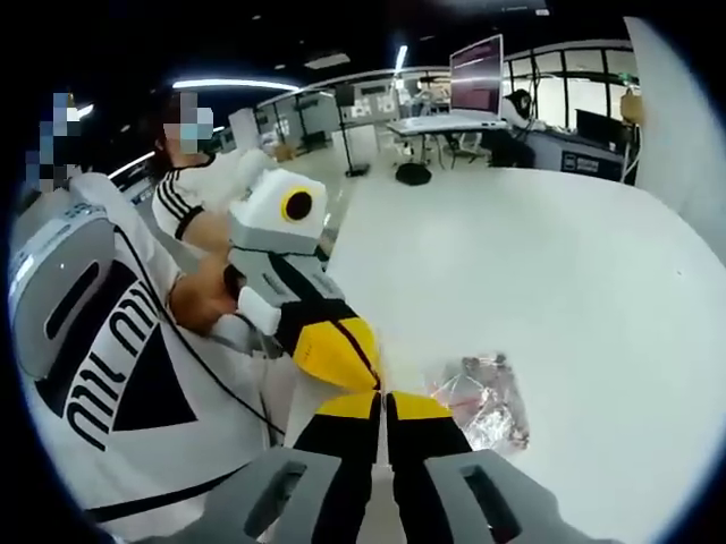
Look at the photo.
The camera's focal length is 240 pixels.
### Compute the depth of the bag at (486,399) in camera coordinates. (in centimetres)
14.6

### Camera-to-point at (293,240) range? (in centimetres)
18.8

### distance from camera to the point at (319,285)? (in centimetres)
18.2

### Tell me which of the point at (241,107) and the point at (580,313) is more distant from the lens.
point at (241,107)

### Looking at this photo, what's the depth of the point at (475,356)? (in centimetres)
17.5

### How far does the point at (201,241) lie from the point of view of this shot? (in centimetres)
50.2

### Please estimate how far the bag at (486,399) lies from the point at (488,347). (in centimetres)
4.7

